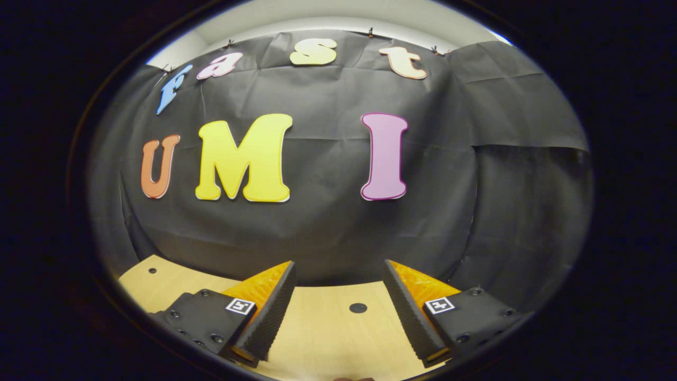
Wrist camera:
<question>Looking at this photo, what's the depth of the point at [343, 261]?
A. 132.2 cm
B. 61.4 cm</question>
<answer>B. 61.4 cm</answer>
<question>Say the depth of the point at [217, 161].
A. 48.3 cm
B. 28.4 cm</question>
<answer>A. 48.3 cm</answer>
<question>The point at [217, 161] from the point at [276, 73], distance?
A. 48.7 cm
B. 93.9 cm</question>
<answer>A. 48.7 cm</answer>
